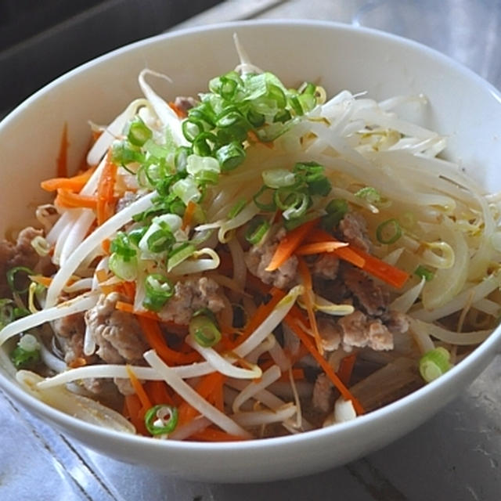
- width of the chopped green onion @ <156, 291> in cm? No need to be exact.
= 1
